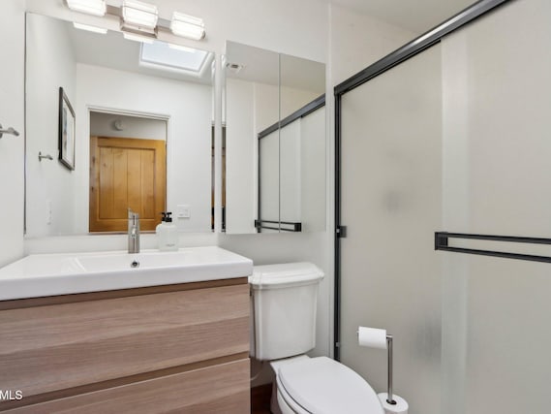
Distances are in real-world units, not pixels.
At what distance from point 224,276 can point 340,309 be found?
1.04 m

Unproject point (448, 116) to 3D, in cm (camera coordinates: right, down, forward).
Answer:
(69, -36, 120)

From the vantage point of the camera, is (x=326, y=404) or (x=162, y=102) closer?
(x=326, y=404)

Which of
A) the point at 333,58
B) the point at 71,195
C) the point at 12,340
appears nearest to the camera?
the point at 12,340

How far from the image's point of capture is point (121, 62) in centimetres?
133

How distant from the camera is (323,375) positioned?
1.22 metres

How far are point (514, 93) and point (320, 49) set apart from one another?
112 cm

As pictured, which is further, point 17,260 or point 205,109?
point 205,109

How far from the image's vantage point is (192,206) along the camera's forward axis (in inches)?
58.0

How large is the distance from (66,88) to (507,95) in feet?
5.61

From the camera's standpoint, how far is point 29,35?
1143 mm

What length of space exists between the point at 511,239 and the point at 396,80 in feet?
2.85

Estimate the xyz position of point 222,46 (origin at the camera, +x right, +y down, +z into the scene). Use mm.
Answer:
(-281, -843, 1527)

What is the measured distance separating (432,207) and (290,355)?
3.06 ft

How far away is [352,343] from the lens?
1695 mm

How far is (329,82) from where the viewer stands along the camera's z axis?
71.7 inches

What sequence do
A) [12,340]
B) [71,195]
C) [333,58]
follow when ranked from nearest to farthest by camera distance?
[12,340]
[71,195]
[333,58]

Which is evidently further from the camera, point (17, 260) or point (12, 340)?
point (17, 260)

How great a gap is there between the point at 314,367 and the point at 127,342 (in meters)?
0.80

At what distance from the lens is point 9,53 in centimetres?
99

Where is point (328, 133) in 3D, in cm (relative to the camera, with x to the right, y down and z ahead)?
(32, -45, 181)

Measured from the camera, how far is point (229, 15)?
154 centimetres

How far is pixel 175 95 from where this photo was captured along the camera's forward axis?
4.82ft
